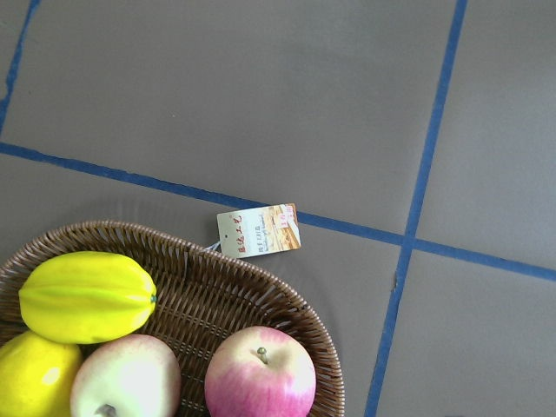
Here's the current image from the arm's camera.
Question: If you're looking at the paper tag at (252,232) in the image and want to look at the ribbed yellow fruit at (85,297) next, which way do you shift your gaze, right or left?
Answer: Left.

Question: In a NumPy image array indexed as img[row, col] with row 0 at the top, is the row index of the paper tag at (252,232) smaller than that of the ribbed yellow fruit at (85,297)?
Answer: Yes.

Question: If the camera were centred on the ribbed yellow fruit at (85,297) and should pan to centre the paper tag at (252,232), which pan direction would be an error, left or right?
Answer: Left.

